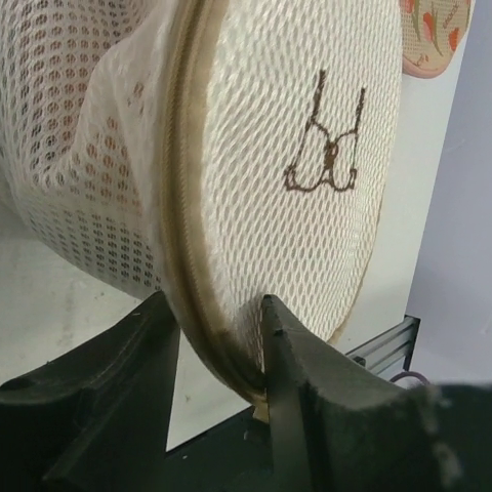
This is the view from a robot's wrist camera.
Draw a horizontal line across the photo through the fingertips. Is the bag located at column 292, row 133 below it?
No.
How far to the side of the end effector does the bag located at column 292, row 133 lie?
Roughly 22 mm to the right for the bag located at column 292, row 133.
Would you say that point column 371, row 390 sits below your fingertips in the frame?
Yes.
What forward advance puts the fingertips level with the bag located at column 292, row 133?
It's 27 mm.
